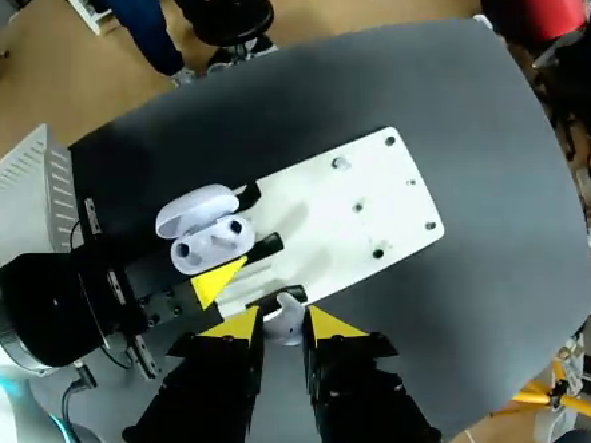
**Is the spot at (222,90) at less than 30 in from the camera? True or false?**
true

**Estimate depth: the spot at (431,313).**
about 330 mm

